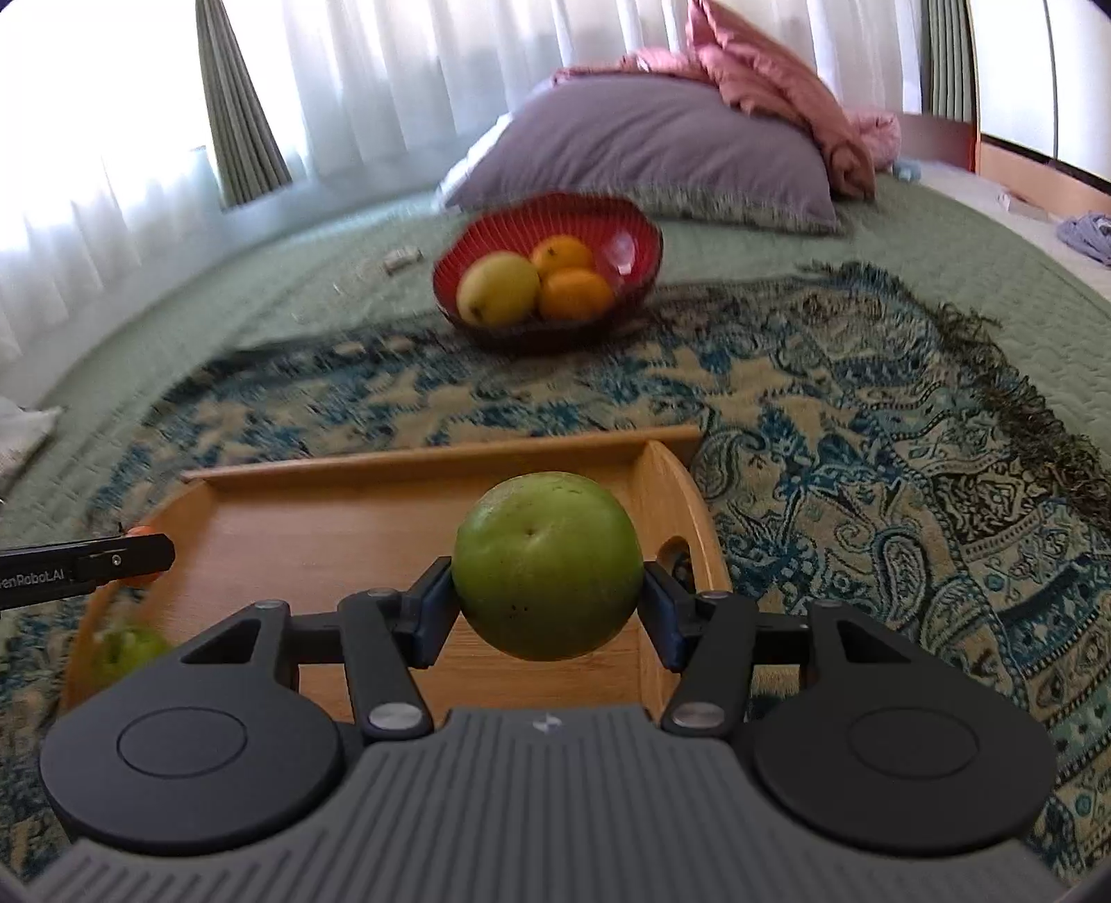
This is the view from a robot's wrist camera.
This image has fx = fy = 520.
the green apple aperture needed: 2 in
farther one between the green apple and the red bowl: the red bowl
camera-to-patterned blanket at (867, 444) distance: 11 in
